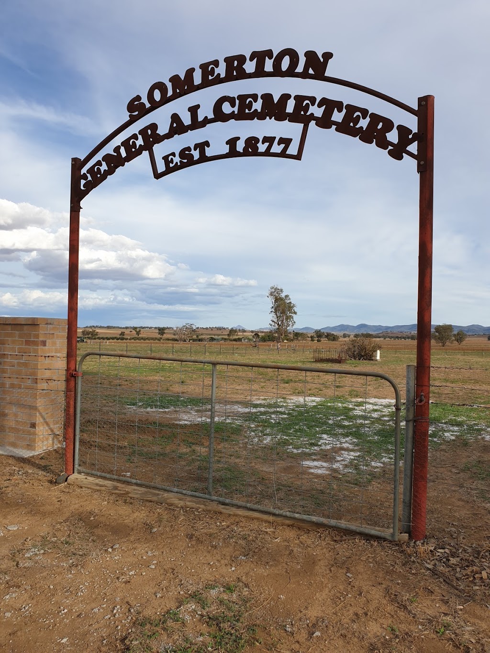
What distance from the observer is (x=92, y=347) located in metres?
44.7

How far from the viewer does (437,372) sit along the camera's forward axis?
25422 mm

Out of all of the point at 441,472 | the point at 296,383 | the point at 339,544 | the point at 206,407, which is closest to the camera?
the point at 339,544

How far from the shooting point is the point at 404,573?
11.2ft

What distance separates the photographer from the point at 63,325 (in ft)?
22.4

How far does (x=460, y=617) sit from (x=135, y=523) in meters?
2.64

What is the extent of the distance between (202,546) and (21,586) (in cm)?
129

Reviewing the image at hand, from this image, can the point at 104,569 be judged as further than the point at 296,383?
No

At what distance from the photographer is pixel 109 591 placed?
312 cm

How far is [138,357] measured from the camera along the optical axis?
17.7ft

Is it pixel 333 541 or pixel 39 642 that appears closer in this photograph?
pixel 39 642

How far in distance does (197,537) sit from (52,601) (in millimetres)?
1208

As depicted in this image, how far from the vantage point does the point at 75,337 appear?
5590 mm

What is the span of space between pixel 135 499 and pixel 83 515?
526 mm

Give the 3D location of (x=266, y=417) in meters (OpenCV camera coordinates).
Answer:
(0.43, 1.83, 9.56)

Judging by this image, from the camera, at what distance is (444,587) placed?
3.25 metres

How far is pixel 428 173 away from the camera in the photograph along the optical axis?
4027mm

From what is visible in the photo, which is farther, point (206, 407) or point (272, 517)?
point (206, 407)

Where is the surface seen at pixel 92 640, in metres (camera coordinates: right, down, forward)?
(-0.85, 1.75, 2.65)

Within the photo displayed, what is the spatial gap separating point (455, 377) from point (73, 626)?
22071 mm

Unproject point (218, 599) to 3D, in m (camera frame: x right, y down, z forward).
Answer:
(-0.17, 1.73, 3.03)

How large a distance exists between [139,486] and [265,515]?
5.04 ft

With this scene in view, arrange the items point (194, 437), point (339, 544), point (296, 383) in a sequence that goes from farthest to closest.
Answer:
point (296, 383), point (194, 437), point (339, 544)
